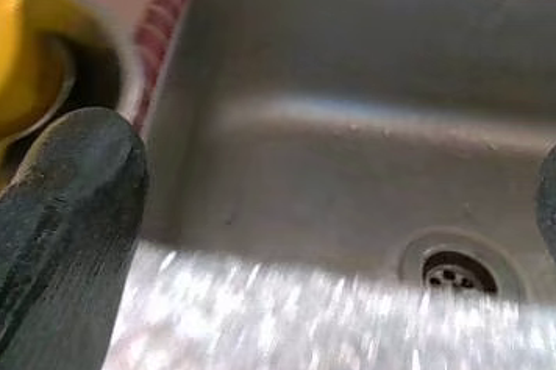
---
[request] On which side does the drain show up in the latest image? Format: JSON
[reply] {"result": "right"}
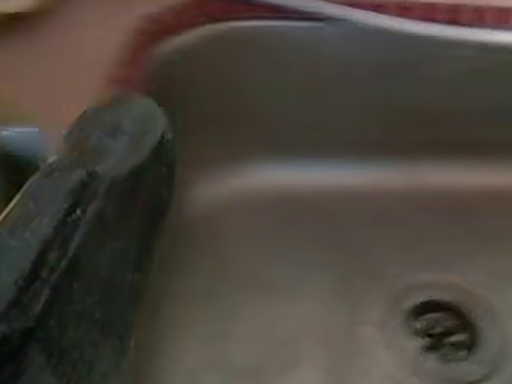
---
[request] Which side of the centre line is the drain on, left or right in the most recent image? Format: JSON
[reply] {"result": "right"}
